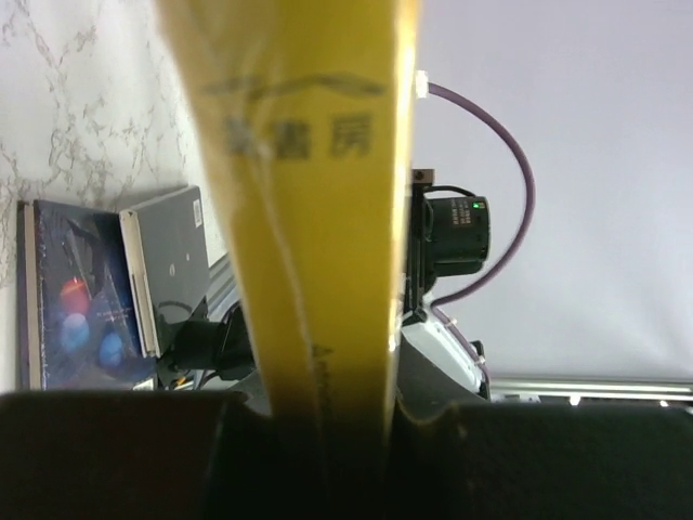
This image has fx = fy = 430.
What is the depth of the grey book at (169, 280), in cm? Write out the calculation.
True size ≈ 15.3 cm
Edges: (158, 197), (177, 331)
Apparent size = √((177 − 158)² + (331 − 197)²) = 135 px
Depth = focal length × true size / apparent size = 430 × 15.3 / 135 = 48.7 cm
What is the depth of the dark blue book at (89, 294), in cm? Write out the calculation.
True size ≈ 10.0 cm
Edges: (17, 294), (130, 294)
Apparent size = 130 − 17 = 113 px
Depth = focal length × true size / apparent size = 430 × 10.0 / 113 = 38.1 cm
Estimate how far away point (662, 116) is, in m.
0.704
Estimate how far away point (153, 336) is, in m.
0.426
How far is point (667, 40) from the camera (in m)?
0.666
